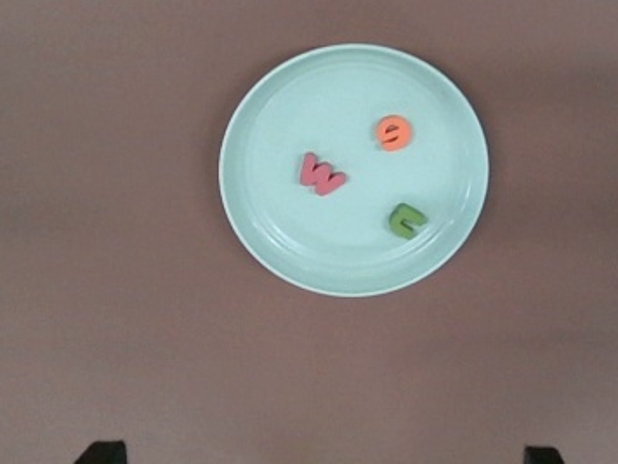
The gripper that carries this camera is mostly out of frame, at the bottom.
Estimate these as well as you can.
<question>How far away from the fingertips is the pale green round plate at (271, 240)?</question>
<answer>Something like 0.374 meters.</answer>
